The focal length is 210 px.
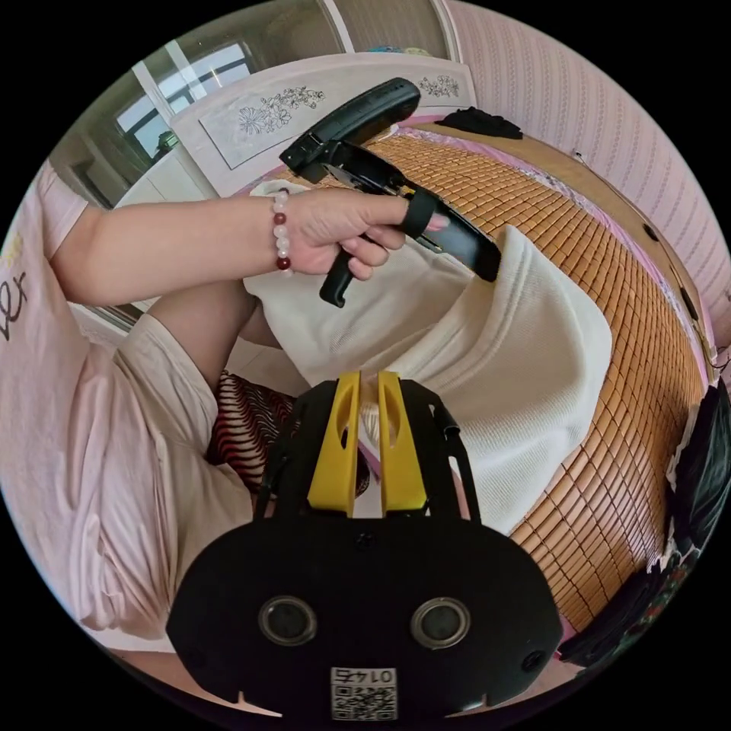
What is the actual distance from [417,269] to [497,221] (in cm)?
26.7

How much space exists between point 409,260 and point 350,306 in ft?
0.400

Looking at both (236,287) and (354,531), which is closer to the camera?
(354,531)

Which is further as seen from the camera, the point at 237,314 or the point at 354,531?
the point at 237,314

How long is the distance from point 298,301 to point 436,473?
0.317 metres

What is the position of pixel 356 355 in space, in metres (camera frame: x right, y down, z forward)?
(-0.013, -0.023, 0.279)

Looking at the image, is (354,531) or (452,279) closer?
(354,531)

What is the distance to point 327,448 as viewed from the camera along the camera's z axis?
75mm

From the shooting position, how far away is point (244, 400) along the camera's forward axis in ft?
1.195

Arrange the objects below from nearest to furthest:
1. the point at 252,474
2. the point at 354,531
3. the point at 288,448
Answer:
the point at 354,531 < the point at 288,448 < the point at 252,474

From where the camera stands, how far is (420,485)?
0.205ft

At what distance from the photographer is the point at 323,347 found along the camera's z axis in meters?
0.294

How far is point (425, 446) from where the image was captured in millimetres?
75

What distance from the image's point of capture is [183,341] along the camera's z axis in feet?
0.953

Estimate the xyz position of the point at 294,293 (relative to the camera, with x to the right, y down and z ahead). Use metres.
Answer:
(-0.116, -0.126, 0.317)

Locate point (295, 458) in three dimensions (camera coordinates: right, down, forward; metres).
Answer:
(-0.025, 0.031, 0.070)

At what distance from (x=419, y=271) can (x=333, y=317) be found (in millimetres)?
153

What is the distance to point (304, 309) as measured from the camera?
31.3 cm

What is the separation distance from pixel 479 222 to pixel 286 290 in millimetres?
409

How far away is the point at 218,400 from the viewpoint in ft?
1.100

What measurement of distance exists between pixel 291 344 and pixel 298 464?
0.869 ft

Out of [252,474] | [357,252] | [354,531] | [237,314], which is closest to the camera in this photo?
[354,531]

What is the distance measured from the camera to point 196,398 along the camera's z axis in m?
0.278
